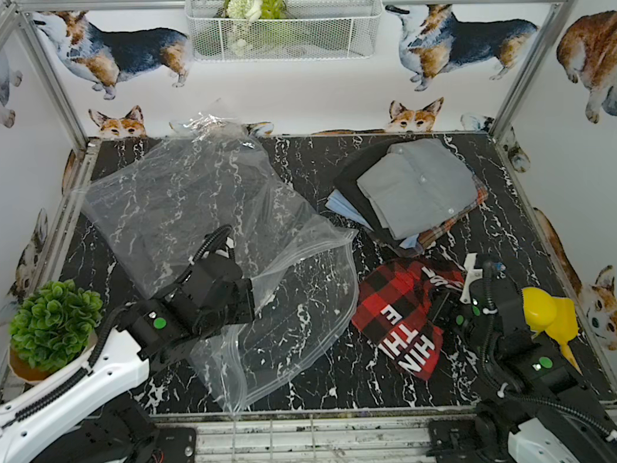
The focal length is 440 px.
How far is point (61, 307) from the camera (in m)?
0.742
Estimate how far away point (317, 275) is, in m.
0.968
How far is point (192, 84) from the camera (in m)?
1.147
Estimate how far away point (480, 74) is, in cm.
113.6
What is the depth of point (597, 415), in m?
0.526
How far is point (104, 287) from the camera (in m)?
0.961
